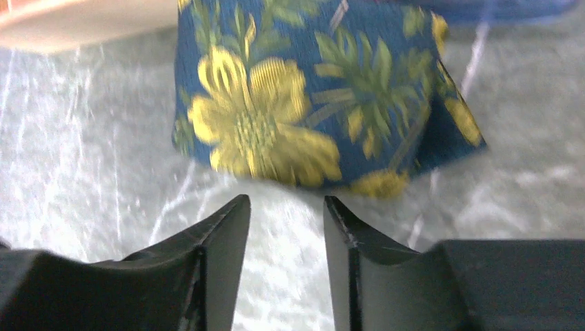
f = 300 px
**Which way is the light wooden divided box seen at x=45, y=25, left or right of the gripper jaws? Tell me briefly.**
Left.

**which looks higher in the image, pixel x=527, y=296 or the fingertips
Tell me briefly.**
In the image, the fingertips appear higher than pixel x=527, y=296.

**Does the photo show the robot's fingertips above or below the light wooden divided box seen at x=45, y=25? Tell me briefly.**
In the photo, the robot's fingertips are below the light wooden divided box seen at x=45, y=25.

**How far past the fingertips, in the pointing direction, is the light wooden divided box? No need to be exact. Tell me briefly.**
0.10 m.

